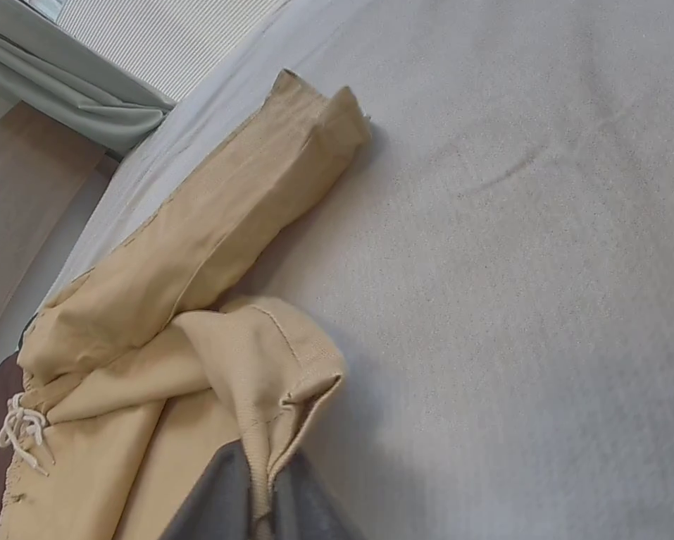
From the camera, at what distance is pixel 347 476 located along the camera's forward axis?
0.104m

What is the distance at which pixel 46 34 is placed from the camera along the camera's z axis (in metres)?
0.776

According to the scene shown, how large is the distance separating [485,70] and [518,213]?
0.290 feet

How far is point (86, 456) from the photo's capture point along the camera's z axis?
193 mm

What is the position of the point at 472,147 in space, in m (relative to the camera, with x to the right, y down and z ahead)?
(0.055, -0.047, 0.140)

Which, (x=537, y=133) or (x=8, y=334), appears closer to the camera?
(x=537, y=133)

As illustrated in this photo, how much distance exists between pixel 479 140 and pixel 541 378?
0.093m

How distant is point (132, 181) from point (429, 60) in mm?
718

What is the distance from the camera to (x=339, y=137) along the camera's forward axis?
0.155 metres

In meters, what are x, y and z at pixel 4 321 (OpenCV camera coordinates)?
(-0.880, 0.153, 0.722)

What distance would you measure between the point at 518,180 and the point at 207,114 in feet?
1.855

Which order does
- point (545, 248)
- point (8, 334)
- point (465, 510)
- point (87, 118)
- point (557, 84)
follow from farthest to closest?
point (87, 118) → point (8, 334) → point (557, 84) → point (545, 248) → point (465, 510)

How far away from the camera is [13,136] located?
2.871 ft

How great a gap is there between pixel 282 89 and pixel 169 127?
0.668 meters

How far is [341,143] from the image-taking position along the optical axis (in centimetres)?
15.7

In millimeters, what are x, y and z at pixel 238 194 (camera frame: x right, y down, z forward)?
(-44, -35, 160)

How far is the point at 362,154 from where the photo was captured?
0.187m

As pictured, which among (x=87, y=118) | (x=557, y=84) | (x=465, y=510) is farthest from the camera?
(x=87, y=118)

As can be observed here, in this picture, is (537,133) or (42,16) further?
(42,16)

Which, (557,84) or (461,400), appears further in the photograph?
(557,84)

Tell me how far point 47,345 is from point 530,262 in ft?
1.046

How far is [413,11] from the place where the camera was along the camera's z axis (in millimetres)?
246

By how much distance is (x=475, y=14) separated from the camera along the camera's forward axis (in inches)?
7.40
